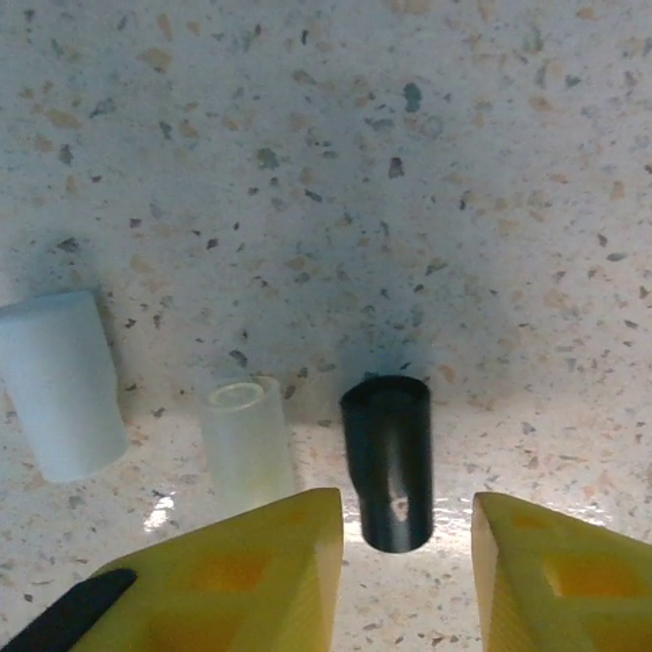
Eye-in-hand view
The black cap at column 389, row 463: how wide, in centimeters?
1.5 cm.
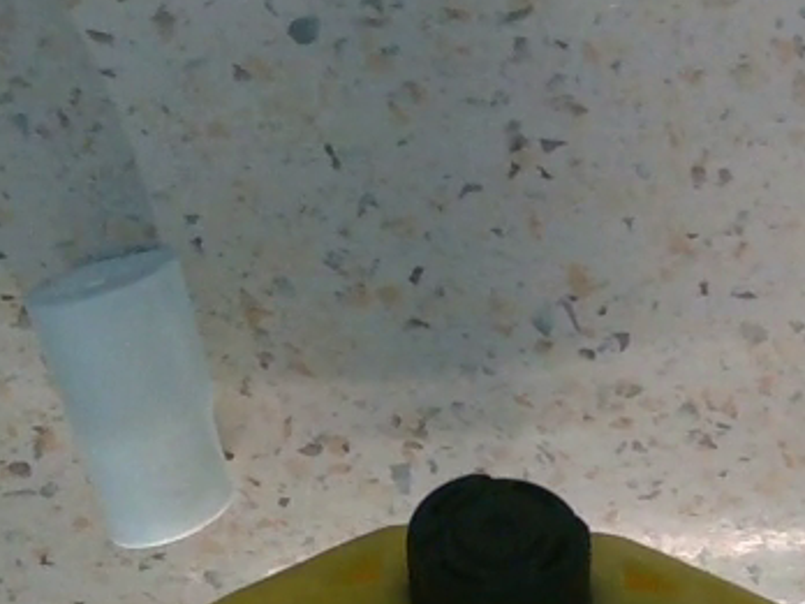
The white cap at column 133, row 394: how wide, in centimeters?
1.7 cm.
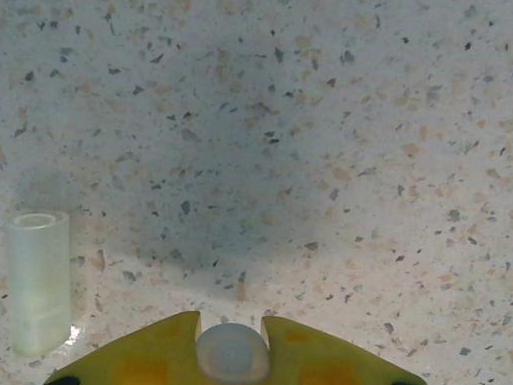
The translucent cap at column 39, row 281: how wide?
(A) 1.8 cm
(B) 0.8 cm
A
